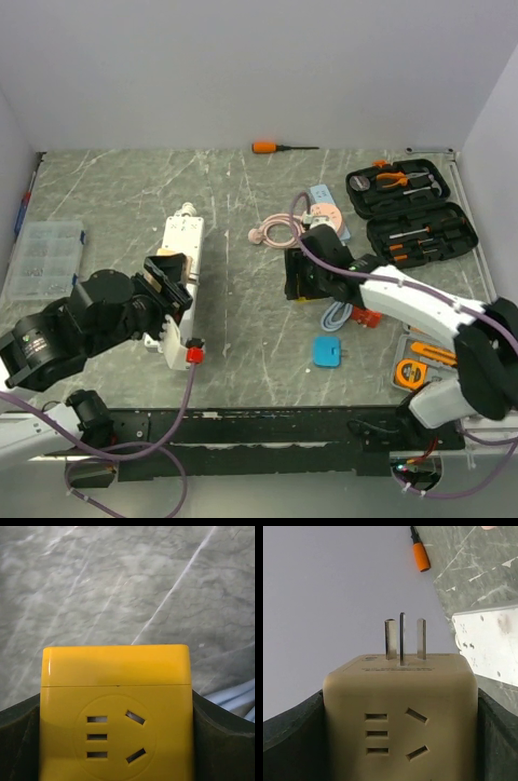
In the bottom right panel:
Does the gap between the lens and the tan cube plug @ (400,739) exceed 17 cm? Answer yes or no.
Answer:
no
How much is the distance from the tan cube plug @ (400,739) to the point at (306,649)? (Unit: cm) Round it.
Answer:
roughly 59 cm
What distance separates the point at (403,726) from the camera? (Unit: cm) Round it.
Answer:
roughly 11 cm
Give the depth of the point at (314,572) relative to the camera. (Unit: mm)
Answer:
roughly 671 mm
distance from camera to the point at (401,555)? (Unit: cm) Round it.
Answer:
roughly 72 cm
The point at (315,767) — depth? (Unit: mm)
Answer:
roughly 107 mm
